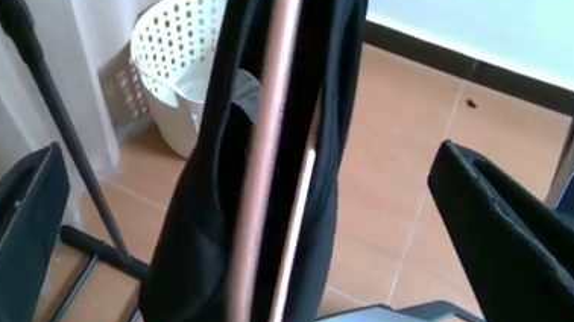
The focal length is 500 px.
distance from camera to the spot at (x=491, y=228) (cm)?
Close to 13.7 cm.

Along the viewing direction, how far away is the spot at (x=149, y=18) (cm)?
121.0 cm.

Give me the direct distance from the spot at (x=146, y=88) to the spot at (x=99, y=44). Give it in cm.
14.2 cm or so.

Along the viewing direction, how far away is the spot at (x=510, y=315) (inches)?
5.1 in or so.

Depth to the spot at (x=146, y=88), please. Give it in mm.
Close to 1110 mm.

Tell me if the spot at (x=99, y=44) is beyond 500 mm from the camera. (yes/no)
yes

